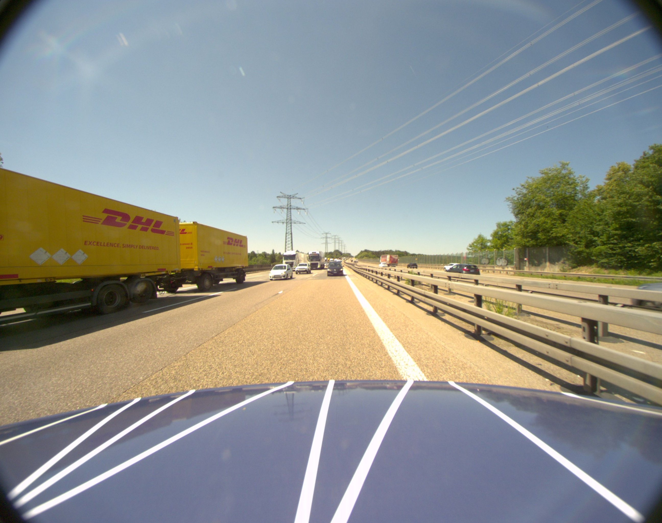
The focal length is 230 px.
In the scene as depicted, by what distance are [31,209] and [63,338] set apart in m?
3.39

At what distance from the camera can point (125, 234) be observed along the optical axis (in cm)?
854

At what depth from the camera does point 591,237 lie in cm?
2526

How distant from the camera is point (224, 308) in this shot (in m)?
8.89

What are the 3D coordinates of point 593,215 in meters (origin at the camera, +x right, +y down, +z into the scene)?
(30.96, -5.72, 27.52)

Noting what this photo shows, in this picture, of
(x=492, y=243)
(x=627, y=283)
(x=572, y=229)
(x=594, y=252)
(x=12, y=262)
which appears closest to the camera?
(x=12, y=262)

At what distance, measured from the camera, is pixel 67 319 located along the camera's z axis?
7.85 m

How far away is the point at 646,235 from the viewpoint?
65.9ft

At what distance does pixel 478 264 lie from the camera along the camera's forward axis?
4056cm

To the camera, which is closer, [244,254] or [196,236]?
[196,236]

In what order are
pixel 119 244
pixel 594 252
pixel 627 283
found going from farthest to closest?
pixel 594 252, pixel 627 283, pixel 119 244

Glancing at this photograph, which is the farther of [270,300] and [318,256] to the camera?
[318,256]

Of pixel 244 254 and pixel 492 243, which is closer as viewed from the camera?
pixel 244 254

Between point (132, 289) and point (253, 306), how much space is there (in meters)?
4.50

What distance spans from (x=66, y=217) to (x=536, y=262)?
42.4 m

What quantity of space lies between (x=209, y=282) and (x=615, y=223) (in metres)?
35.9

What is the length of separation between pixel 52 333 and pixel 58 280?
1.41m

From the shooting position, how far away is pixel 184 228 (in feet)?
42.5

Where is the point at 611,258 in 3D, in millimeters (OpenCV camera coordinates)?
(27723, -569, 23069)

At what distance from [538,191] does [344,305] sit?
36724mm

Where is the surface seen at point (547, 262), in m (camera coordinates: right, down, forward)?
(27.59, -0.14, 29.83)

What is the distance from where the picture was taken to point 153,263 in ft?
32.2

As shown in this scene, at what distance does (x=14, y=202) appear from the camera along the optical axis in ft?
18.4
